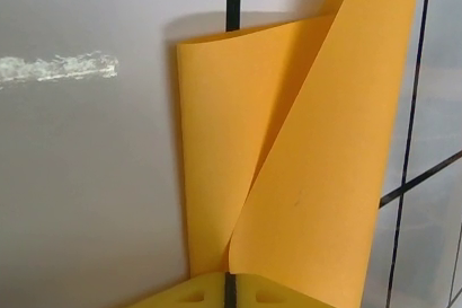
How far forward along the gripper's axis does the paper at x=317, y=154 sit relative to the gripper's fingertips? 1.9 cm.
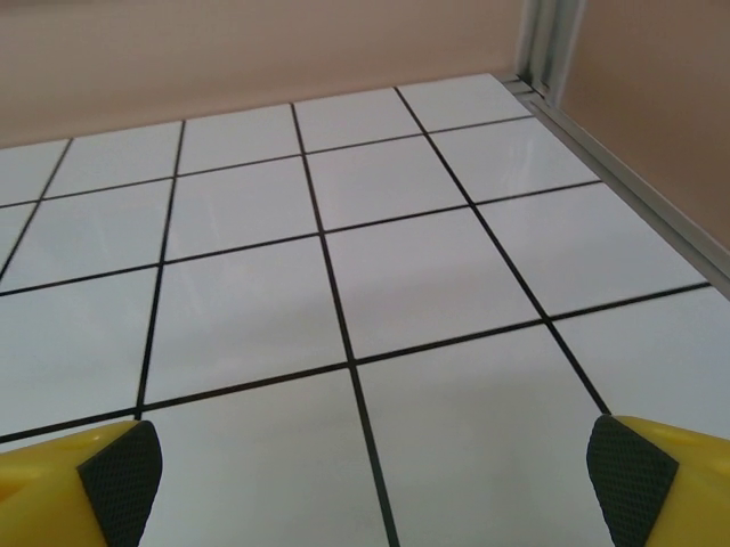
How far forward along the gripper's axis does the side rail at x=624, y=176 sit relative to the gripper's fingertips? 26.5 cm.
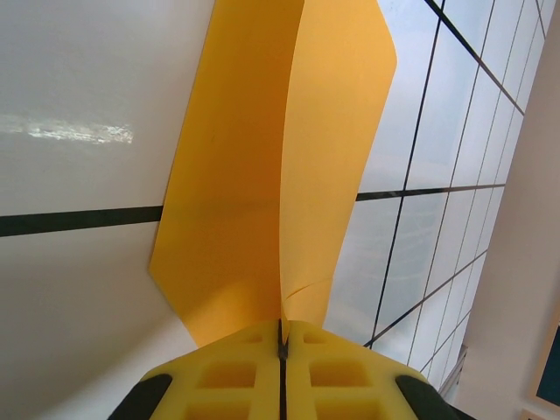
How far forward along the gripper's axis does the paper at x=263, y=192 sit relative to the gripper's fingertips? 1.2 cm.
